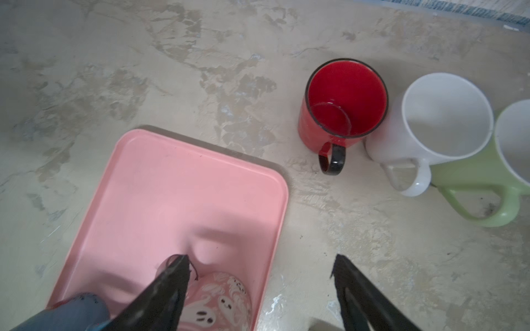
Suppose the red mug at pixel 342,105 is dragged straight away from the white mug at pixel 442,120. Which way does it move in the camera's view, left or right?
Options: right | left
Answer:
left
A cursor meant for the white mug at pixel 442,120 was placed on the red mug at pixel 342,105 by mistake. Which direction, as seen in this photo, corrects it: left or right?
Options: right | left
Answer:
right
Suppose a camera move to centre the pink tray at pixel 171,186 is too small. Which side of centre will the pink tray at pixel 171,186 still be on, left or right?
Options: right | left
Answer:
left
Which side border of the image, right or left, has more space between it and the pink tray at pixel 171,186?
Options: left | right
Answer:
right
